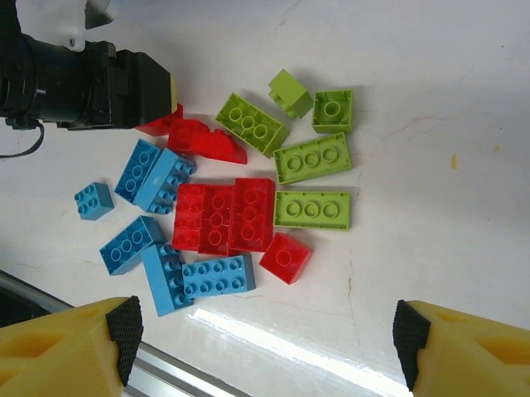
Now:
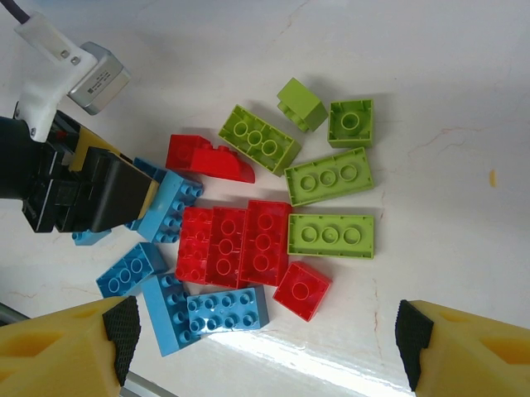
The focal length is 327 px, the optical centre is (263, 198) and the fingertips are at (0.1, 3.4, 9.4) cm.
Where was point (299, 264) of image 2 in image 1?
[283, 234]
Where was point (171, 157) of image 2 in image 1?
[172, 139]
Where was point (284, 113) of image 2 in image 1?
[275, 101]
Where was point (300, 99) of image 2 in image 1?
[288, 88]
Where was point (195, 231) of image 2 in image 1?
[189, 205]
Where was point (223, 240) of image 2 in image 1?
[214, 214]
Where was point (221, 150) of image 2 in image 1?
[217, 133]
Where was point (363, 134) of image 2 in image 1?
[343, 121]
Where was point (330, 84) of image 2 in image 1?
[316, 76]
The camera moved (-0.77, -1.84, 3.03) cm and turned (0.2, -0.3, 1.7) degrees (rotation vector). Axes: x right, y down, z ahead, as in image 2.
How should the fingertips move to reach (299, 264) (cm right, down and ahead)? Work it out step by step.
In image 1: (283, 234)
Lens distortion: small
Corrected for the turn = (283, 234) rotated by (-0.2, 0.3, -1.7) degrees = (286, 235)
Parallax in y = 235 - 264 = -29 px
Pixels from centre = 235 - 198 = 37 px
Depth = (focal length · move down - pixels from centre · move ahead) / parallax = (327 · (-1.84) - 37 · 3.03) / (-29) = (-601.68 - 112.11) / (-29) = -713.79 / (-29) = 24.6 cm
Right of the camera = (x - centre x) · depth / focal length = (299 - 263) · 24.6 / 327 = 2.7 cm
Down from the camera = (y - centre y) · depth / focal length = (264 - 198) · 24.6 / 327 = 5.0 cm
From the fingertips = (right, down, depth) - fingertips = (2.7, 5.0, 24.6) - (0.1, 3.4, 9.4) = (2.6, 1.6, 15.2) cm
Is that point where the fingertips would close? no
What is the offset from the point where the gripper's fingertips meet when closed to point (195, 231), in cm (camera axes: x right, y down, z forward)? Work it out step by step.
In image 1: (189, 205)
Lens distortion: small
Corrected for the turn = (189, 205) rotated by (-0.2, 0.3, -1.7) degrees = (191, 208)
Parallax in y = 208 - 231 = -23 px
Pixels from centre = 208 - 198 = 10 px
Depth = (focal length · move down - pixels from centre · move ahead) / parallax = (327 · (-1.84) - 10 · 3.03) / (-23) = (-601.68 - 30.3) / (-23) = -631.98 / (-23) = 27.5 cm
Right of the camera = (x - centre x) · depth / focal length = (195 - 263) · 27.5 / 327 = -5.7 cm
Down from the camera = (y - centre y) · depth / focal length = (231 - 198) · 27.5 / 327 = 2.8 cm
From the fingertips = (right, down, depth) - fingertips = (-5.7, 2.8, 27.5) - (0.1, 3.4, 9.4) = (-5.8, -0.6, 18.1) cm
Is that point where the fingertips would close? no
